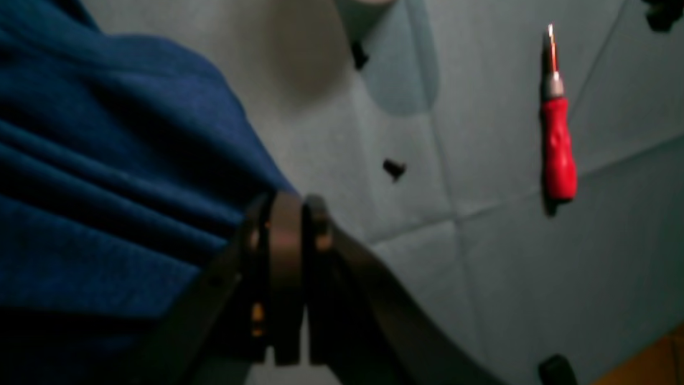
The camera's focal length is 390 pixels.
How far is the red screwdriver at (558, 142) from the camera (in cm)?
32.9
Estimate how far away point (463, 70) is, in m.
0.291
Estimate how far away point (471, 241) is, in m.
0.286
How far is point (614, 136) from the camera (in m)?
0.362
